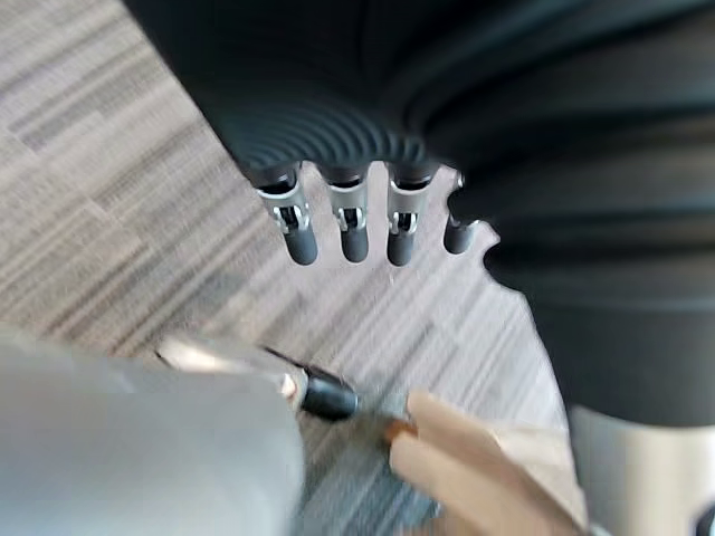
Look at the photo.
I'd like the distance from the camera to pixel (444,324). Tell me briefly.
Pixel (444,324) has a depth from the camera of 70.9 centimeters.
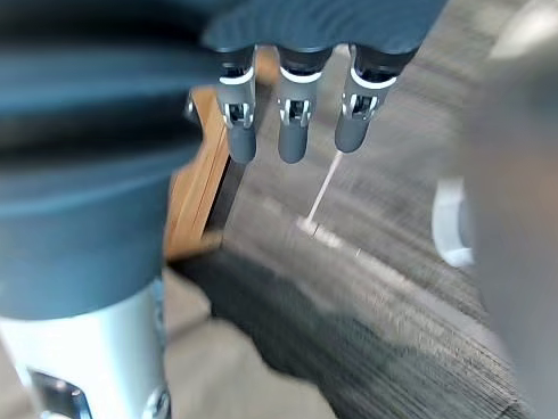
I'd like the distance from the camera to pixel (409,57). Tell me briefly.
Pixel (409,57) has a depth from the camera of 9.9 centimeters.
